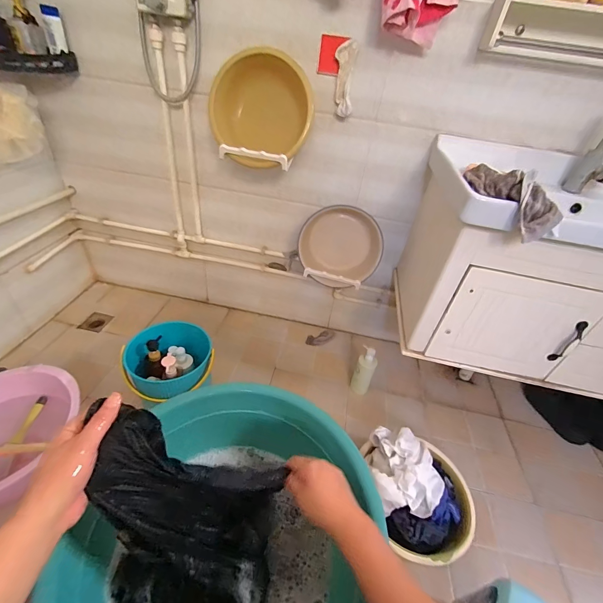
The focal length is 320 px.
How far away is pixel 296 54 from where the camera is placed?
36.29 inches

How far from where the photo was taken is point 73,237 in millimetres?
1370

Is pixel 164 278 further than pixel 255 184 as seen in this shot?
Yes

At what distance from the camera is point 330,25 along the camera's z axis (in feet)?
2.844

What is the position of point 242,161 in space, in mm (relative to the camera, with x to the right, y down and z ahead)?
(-177, -418, 943)

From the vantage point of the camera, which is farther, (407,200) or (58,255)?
(58,255)

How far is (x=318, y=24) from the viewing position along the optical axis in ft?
2.852

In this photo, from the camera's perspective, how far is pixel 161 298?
5.012 feet

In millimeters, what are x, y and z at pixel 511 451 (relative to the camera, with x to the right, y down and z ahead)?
(757, 542, 1163)

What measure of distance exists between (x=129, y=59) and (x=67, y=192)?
0.590 meters

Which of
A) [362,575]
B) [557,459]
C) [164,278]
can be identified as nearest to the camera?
[362,575]

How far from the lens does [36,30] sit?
94.6cm

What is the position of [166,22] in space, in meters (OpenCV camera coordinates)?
(-0.385, -0.793, 0.888)

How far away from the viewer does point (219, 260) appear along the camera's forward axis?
137.4 centimetres

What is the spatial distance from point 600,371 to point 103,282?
6.424 ft

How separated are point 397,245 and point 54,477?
1.128 meters

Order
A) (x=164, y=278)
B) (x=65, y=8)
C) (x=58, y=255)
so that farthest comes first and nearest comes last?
1. (x=164, y=278)
2. (x=58, y=255)
3. (x=65, y=8)

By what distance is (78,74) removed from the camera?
102.2 cm

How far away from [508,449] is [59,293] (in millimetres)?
1908

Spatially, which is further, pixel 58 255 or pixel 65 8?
pixel 58 255

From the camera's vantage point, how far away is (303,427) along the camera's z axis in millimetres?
573

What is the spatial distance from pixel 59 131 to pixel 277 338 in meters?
1.140

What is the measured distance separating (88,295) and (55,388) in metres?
0.602
